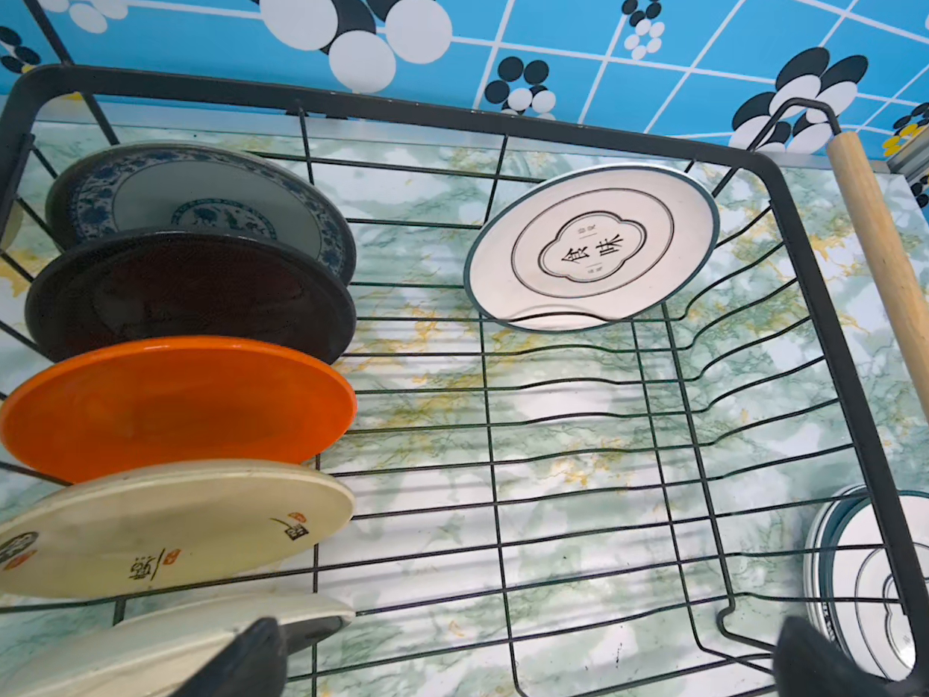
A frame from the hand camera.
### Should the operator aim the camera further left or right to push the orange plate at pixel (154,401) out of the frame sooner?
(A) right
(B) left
(A)

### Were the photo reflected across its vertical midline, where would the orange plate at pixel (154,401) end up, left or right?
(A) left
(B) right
(B)

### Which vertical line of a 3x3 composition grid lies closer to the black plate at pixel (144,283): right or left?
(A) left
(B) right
(A)

